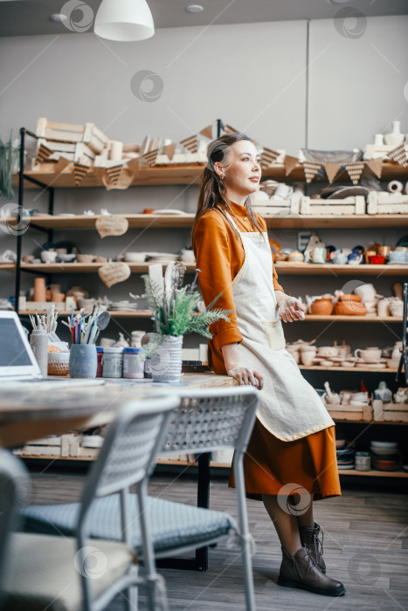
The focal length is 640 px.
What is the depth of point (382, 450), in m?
3.988
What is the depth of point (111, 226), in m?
4.379
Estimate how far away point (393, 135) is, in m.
4.207
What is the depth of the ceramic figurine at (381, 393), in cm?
403.9
